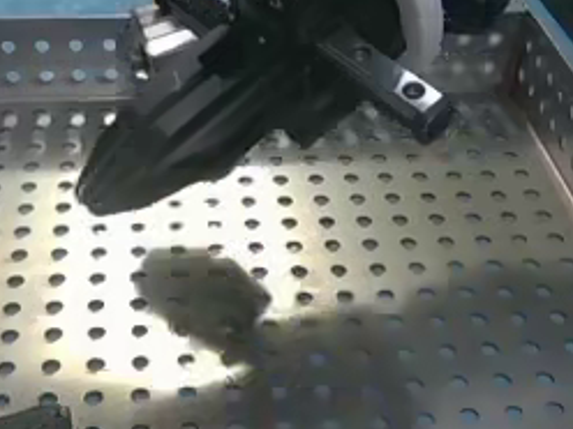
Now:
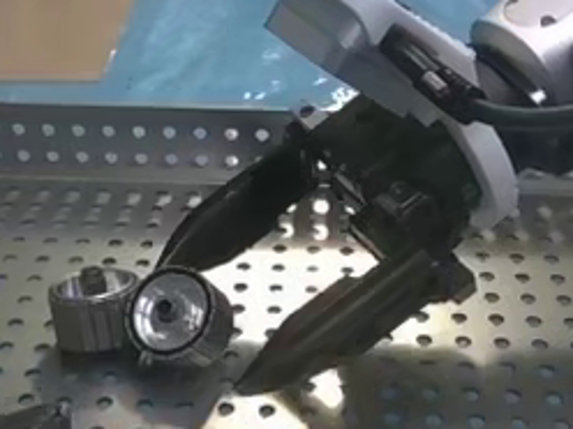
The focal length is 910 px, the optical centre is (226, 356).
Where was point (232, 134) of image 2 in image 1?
[43, 47]
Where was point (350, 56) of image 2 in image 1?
moved
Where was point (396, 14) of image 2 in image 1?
moved
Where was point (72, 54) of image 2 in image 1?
out of view
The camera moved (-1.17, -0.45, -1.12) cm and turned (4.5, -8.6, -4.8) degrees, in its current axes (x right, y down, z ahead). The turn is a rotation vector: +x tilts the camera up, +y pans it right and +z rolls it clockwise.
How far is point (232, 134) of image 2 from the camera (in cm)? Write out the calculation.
In image 1: (43, 47)
Lens distortion: small
Corrected for the turn = (43, 47) rotated by (-4.5, 8.6, 4.8) degrees = (207, 121)
Disparity in x = 207 - 232 = -25 px
Pixels from centre = 207 - 226 = -19 px
Depth = (focal length × move right - pixels from centre × move ahead) / disparity = (910 × (-1.17) - (-19) × (-1.12)) / (-25) = (-1064.7 - 21.28) / (-25) = -1085.98 / (-25) = 43.4 cm
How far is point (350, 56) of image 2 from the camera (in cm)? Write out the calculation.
In image 1: it moved, so can't triangulate
Depth ≈ 26.9 cm
